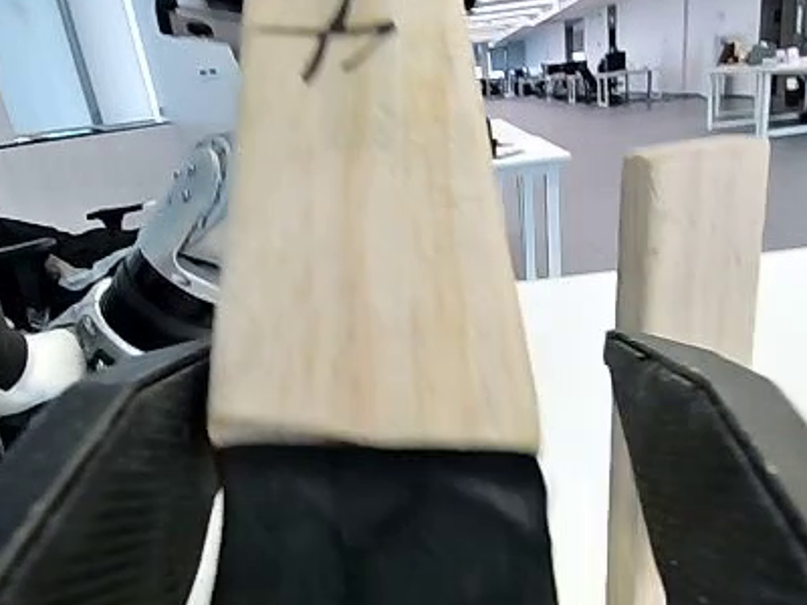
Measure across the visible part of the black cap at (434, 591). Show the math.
True size ~ 4.3 cm
Endpoints: (214, 591), (555, 591)
Size in the image = 555 - 214 = 341 px
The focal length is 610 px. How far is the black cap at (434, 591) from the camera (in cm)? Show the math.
Depth = focal length * true size / size in the image = 610 * 4.3 / 341 = 7.7 cm
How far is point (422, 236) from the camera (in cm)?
9.3
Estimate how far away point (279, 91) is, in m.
0.103
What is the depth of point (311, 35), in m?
0.107
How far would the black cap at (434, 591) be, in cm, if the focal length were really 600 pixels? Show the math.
Depth = focal length * true size / size in the image = 600 * 4.3 / 341 = 7.6 cm
